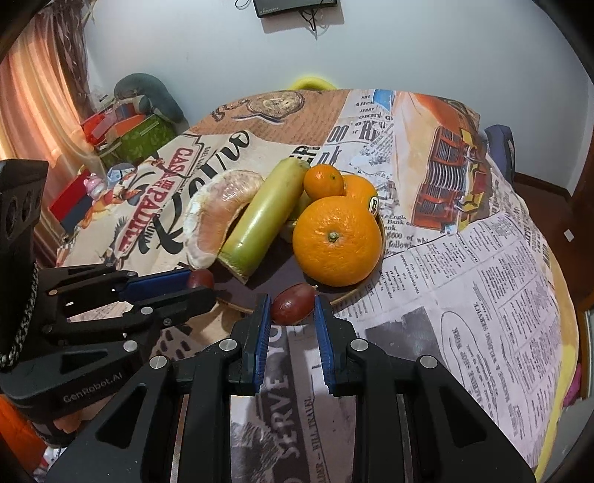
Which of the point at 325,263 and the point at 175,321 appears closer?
the point at 175,321

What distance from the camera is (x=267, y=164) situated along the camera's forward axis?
348 mm

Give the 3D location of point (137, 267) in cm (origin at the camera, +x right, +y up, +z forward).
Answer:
(-19.6, -2.7, 24.7)

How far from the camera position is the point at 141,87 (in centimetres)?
96.7

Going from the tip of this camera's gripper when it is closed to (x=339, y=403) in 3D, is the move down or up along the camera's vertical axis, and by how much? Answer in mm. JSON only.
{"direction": "down", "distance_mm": 71}

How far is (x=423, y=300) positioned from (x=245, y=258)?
147mm

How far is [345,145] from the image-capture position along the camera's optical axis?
32.8 cm

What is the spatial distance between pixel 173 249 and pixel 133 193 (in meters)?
0.193

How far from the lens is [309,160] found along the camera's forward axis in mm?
333

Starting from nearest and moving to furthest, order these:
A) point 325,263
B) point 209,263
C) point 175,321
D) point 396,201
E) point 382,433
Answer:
point 382,433
point 175,321
point 325,263
point 209,263
point 396,201

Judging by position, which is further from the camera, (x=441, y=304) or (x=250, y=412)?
(x=441, y=304)

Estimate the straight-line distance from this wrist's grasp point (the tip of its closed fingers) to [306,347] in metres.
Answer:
0.050

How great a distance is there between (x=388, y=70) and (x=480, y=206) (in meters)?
1.080

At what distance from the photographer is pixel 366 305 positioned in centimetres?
17.2

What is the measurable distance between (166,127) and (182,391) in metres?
1.700

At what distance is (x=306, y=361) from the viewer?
15.2 centimetres

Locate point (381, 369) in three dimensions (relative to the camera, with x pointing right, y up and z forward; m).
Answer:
(0.030, -0.041, 0.064)

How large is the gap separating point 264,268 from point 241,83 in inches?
51.72

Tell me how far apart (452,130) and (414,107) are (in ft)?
0.292

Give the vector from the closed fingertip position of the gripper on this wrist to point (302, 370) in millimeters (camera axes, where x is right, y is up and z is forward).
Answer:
(8, -52, 19)

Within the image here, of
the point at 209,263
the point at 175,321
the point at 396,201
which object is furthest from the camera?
the point at 396,201

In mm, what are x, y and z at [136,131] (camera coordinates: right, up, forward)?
(-962, 720, 1068)

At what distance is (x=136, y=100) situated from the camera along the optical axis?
1.013m

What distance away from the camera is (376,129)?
13.07 inches

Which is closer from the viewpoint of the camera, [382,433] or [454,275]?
[382,433]

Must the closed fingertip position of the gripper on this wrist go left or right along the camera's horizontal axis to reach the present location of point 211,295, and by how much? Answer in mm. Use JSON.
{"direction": "left", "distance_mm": 51}

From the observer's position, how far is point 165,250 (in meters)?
0.248
